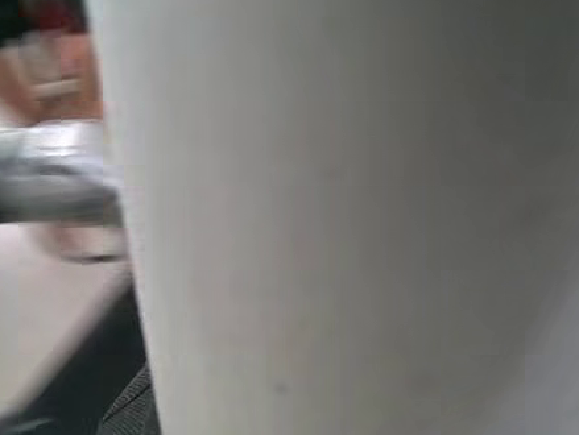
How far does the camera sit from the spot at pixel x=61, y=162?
The spot at pixel x=61, y=162 sits about 28.5 cm away.

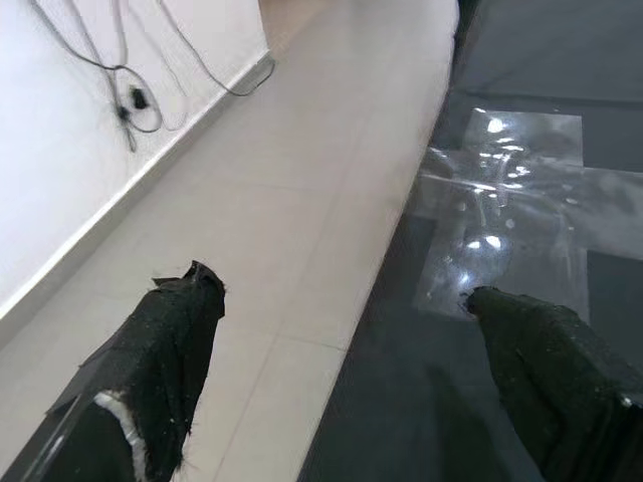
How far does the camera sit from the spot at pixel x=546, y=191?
The spot at pixel x=546, y=191 sits about 21.8 cm away.

